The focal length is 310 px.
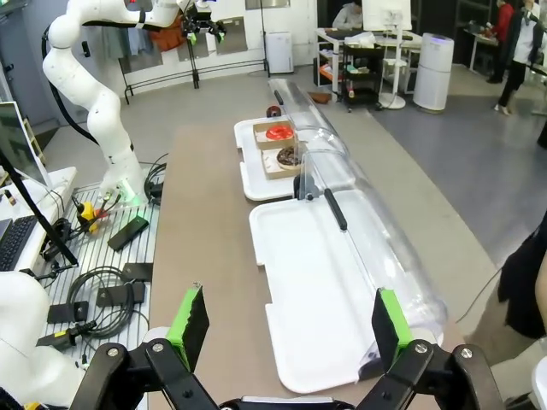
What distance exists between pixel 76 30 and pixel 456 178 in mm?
2591

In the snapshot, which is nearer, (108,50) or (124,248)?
(124,248)

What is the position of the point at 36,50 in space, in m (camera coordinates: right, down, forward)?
(-3.210, -2.180, 2.856)

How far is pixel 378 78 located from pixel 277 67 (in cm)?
149.0

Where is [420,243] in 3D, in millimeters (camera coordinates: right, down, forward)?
(916, 195, 1785)

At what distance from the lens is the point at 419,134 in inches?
105.52

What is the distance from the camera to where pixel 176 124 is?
307.2 cm

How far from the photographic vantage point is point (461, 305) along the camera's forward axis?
1.433 metres

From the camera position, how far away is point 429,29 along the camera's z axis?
11.817 ft

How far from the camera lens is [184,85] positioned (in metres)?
3.976

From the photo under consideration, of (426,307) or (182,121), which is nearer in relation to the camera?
(426,307)

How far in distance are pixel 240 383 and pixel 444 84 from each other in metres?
3.413

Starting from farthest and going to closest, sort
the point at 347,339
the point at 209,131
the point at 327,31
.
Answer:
the point at 327,31, the point at 209,131, the point at 347,339

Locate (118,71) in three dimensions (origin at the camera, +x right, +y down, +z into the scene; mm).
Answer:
(-2178, -1973, 3645)

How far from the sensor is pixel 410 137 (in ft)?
8.687

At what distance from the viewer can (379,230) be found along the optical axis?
487mm

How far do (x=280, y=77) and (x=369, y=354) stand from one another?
3.998m

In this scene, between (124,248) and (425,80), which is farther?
(425,80)

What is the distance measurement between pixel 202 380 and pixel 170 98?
3830 mm

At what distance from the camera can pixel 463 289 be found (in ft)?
4.929

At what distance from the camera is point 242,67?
405.4 centimetres

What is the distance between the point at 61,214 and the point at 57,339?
1.958ft

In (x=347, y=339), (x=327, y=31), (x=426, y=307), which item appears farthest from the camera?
(x=327, y=31)
